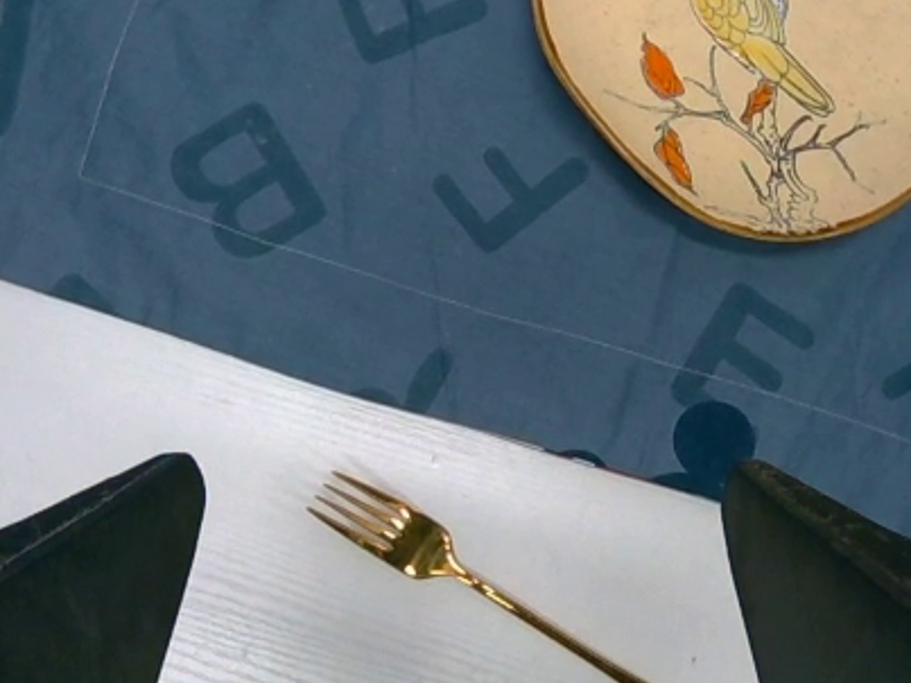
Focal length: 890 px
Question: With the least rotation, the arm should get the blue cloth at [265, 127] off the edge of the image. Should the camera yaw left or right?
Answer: Right

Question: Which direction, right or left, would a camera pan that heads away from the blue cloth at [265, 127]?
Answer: Right

